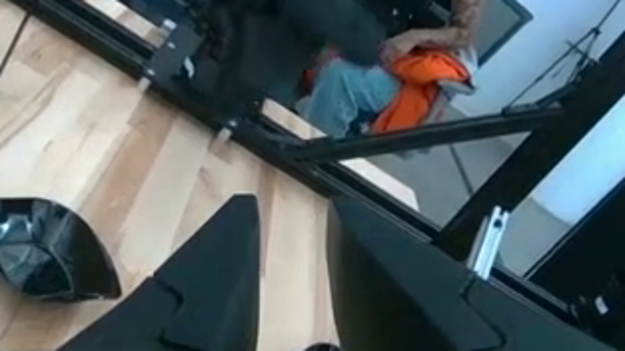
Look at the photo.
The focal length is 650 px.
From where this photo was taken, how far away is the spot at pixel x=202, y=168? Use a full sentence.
Relative to the camera, the spot at pixel x=202, y=168 sits at a depth of 65.6 centimetres.
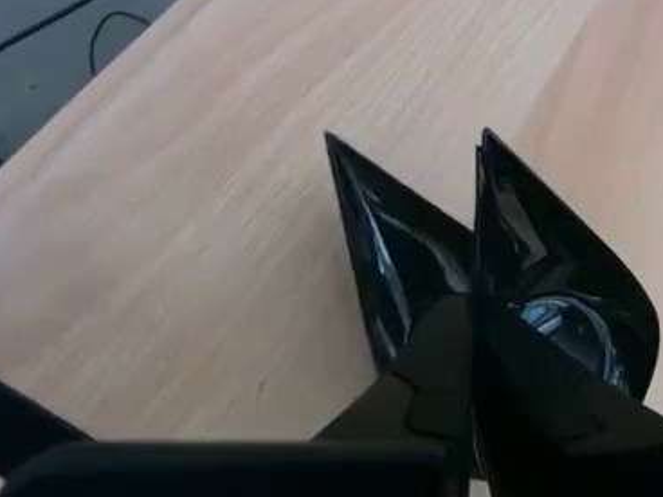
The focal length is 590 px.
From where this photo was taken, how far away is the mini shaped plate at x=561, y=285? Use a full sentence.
Relative to the camera, the mini shaped plate at x=561, y=285 sits at a depth of 11.9 centimetres.
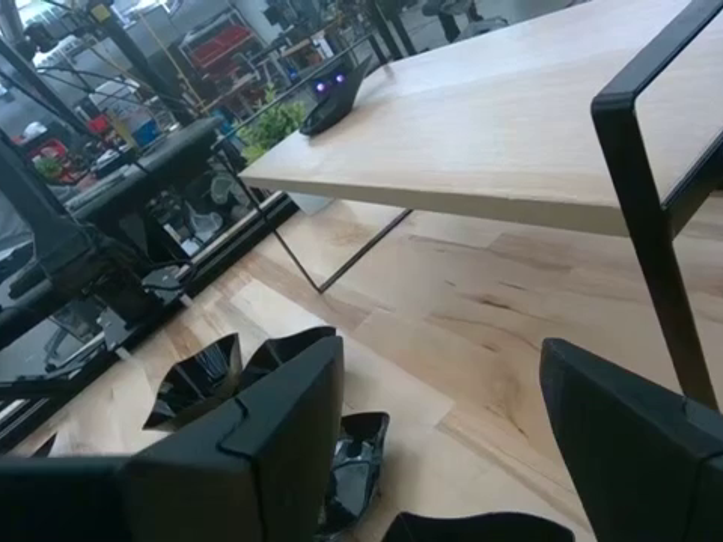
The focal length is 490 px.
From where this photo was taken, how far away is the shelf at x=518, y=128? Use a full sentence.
Relative to the camera, the shelf at x=518, y=128 sits at a depth of 20.6 centimetres.
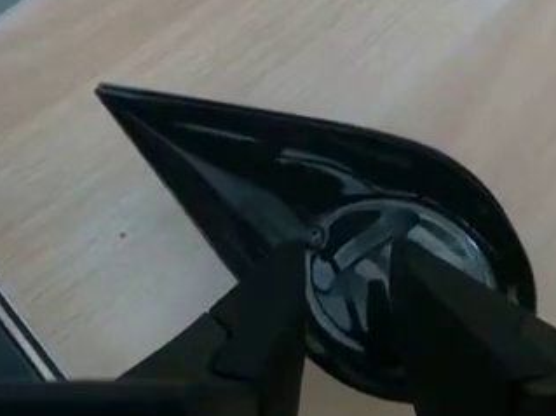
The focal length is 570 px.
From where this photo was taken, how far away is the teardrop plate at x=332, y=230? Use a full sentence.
Relative to the camera, the teardrop plate at x=332, y=230 sits at a depth of 11.2 centimetres.
